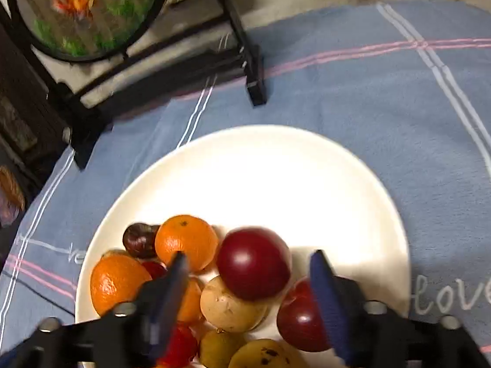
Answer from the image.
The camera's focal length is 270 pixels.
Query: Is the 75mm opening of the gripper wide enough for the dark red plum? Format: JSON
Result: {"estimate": true}
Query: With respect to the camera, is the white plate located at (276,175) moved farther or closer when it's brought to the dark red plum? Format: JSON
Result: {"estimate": "closer"}
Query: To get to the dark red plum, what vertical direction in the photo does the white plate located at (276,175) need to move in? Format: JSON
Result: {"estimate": "down"}
